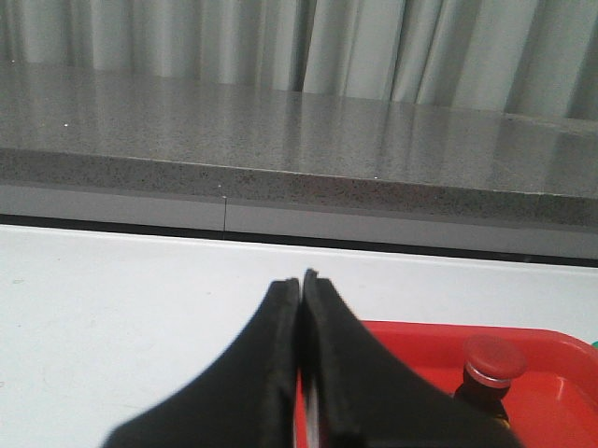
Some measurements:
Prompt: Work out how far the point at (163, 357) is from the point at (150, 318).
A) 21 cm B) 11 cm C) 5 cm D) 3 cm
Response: C)

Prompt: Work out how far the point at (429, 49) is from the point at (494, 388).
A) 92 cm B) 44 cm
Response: A)

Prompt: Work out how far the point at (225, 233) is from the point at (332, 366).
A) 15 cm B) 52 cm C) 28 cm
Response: B)

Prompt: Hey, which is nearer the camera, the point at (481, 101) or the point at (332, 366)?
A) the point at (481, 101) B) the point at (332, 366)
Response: B)

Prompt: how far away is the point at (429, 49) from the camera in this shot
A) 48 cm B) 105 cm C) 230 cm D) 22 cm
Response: B)

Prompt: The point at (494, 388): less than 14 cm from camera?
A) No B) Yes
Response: A)

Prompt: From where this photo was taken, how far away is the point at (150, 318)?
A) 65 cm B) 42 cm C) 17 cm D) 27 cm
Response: B)

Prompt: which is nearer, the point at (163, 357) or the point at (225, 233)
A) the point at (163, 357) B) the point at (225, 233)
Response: A)

